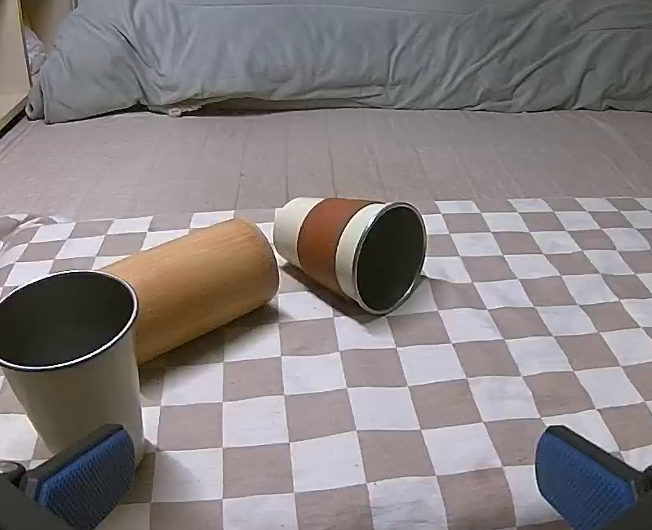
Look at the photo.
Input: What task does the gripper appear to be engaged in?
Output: The gripper appears to be open and positioned to handle the cups or the wooden cylinder in front of it.
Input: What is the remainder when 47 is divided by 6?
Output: The remainder when 47 is divided by 6 is 5.
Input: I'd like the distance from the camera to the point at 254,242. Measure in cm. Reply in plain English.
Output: It's roughly 42.6 centimeters from the lens.
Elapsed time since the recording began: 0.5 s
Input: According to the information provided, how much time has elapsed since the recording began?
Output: The elapsed time since the recording began is 0.5 s.
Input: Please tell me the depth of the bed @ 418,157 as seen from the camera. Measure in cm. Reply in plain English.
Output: It's roughly 92.2 centimeters from the lens.
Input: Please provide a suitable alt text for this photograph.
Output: An open gripper faces an upright cup, a cup on its side and a wooden cylinder, with a grey cushion behind them.
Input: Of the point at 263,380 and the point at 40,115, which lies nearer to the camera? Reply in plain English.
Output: The point at 263,380, I think.
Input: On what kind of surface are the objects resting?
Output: The objects are resting on a checkered cloth in white and greyish brown.
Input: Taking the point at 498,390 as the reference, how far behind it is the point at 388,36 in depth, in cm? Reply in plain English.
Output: Depth difference is 69.9 centimeters.
